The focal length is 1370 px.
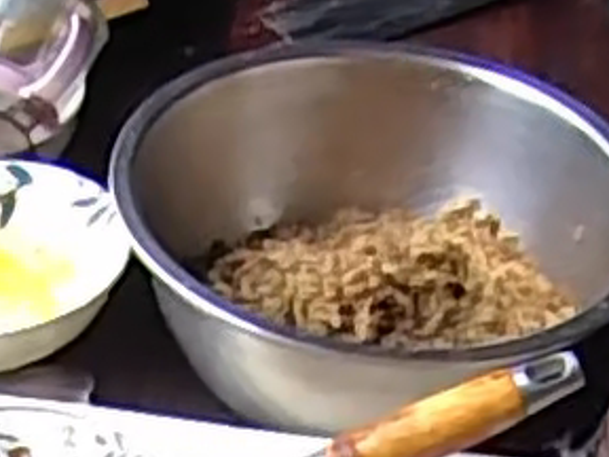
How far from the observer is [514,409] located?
599mm

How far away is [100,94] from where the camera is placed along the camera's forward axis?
41.31 inches

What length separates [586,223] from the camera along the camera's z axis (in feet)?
2.677

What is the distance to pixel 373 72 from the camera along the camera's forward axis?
868 mm

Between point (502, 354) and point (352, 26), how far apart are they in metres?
0.497

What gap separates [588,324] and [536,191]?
19.3 centimetres

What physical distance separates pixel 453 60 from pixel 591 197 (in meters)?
0.124

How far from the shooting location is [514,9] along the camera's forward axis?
3.679 feet

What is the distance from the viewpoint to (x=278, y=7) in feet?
3.550

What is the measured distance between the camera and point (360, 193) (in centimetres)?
90.2

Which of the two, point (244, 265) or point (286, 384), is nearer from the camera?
point (286, 384)

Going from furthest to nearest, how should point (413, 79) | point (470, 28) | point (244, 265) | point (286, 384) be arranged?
point (470, 28) > point (413, 79) > point (244, 265) > point (286, 384)

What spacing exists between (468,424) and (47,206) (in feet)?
1.155

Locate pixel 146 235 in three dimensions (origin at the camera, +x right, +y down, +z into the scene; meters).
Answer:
(-0.081, 0.004, 0.703)

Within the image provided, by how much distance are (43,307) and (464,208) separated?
27.4 cm

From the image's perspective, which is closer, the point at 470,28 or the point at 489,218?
the point at 489,218

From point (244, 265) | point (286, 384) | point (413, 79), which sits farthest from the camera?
point (413, 79)

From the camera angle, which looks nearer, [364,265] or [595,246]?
[364,265]

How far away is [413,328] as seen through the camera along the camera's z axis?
2.398 feet

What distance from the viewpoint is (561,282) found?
2.791ft

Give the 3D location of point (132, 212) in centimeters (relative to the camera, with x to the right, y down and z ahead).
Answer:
(-9.0, -0.8, 70.9)

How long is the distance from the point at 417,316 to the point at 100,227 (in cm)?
20.7

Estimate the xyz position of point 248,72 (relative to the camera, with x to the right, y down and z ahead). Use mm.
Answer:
(-35, -96, 846)
